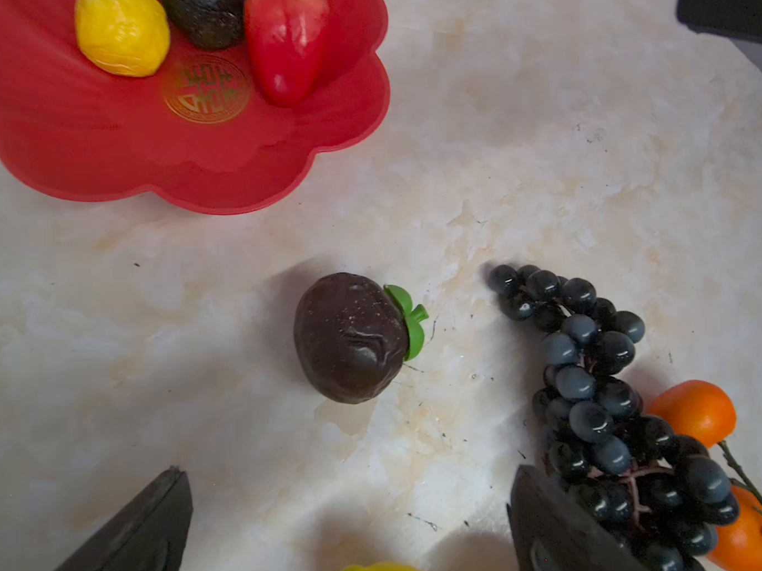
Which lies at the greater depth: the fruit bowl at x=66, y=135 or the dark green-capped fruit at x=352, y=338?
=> I'd go with the fruit bowl.
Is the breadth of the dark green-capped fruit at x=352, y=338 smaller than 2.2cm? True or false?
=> False
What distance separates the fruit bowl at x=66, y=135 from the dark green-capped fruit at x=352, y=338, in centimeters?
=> Around 19.3cm.
